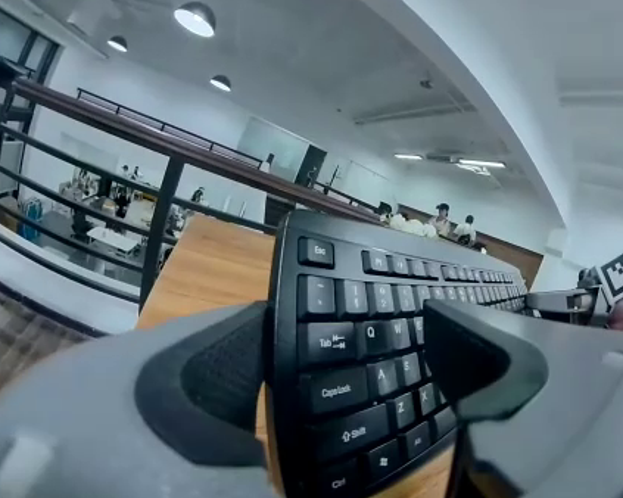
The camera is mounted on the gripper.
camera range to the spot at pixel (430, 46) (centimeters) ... 88.4
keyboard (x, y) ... (368, 369)
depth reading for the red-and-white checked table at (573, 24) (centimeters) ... no red-and-white checked table in this image
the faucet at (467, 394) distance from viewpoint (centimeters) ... not visible
